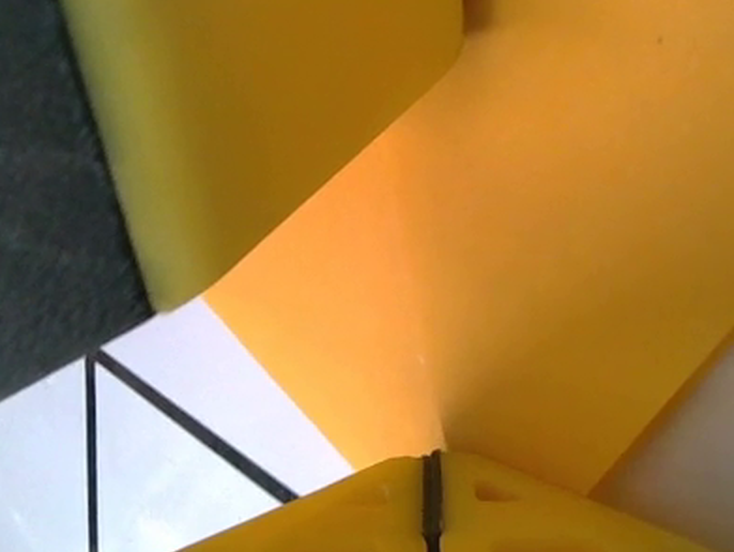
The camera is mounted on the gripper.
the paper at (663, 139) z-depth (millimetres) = 68
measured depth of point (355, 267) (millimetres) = 99
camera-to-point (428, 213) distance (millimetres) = 89
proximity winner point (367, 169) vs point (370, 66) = point (370, 66)
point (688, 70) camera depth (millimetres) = 64
